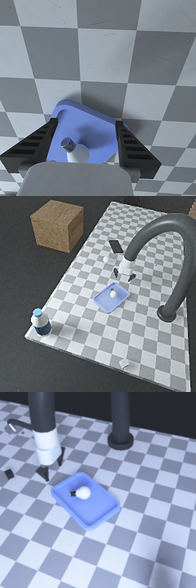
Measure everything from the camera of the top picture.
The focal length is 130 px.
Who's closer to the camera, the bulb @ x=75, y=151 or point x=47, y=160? the bulb @ x=75, y=151
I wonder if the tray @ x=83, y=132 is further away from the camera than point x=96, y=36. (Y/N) Y
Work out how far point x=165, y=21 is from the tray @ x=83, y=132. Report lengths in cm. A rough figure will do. 18 centimetres
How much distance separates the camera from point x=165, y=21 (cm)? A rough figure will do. 13 centimetres
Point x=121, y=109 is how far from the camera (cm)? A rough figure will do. 19 centimetres
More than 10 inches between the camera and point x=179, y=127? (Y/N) N
